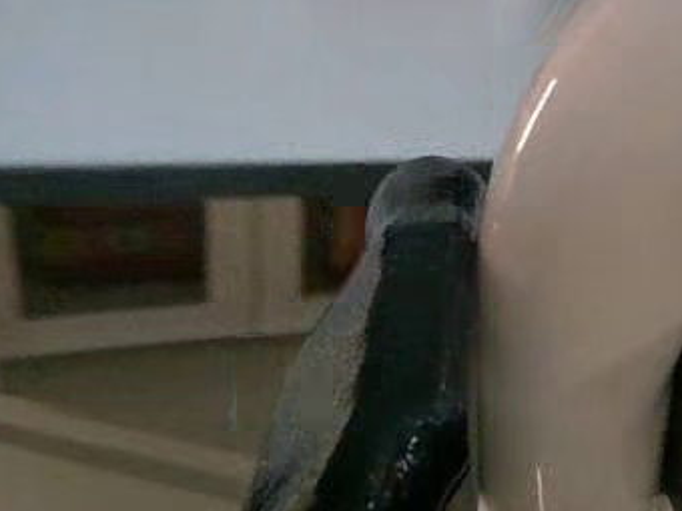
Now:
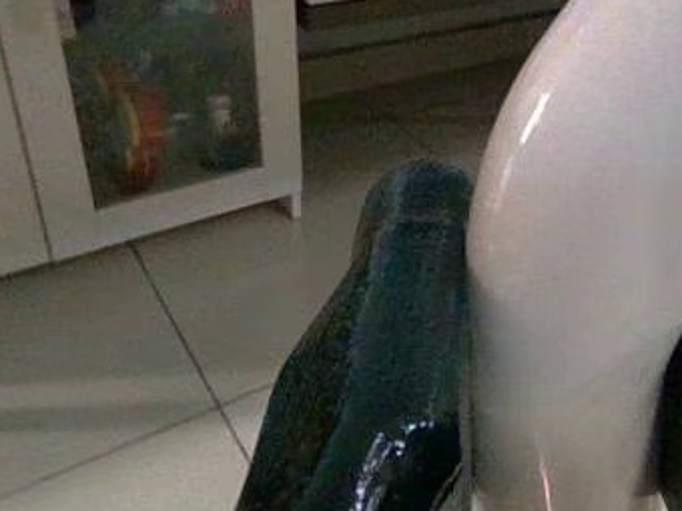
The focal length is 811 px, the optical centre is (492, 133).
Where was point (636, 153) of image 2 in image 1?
moved
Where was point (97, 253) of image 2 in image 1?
[291, 334]
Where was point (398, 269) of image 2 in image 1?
on the gripper
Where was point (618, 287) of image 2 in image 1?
moved
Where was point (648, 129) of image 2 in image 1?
moved
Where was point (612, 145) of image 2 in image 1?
moved
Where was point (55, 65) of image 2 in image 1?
hidden
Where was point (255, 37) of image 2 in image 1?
hidden
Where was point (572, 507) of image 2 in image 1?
moved
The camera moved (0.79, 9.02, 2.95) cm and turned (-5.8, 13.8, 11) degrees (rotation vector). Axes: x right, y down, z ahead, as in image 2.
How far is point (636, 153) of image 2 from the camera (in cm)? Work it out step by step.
In image 1: it moved, so can't triangulate
Depth ≈ 6.1 cm
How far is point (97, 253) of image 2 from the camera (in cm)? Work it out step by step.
In image 1: (291, 334)
Lens distortion: small
Corrected for the turn = (291, 334) rotated by (5.8, -13.8, -11) degrees = (114, 319)
Disparity in y = 319 − 253 = 66 px
Pixels from centre = 319 − 133 = 186 px
Depth = (focal length × move down − pixels from centre × move ahead) / disparity = (811 × 9.02 − 186 × 2.95) / 66 = (7315.22 − 548.7) / 66 = 6766.52 / 66 = 102.5 cm
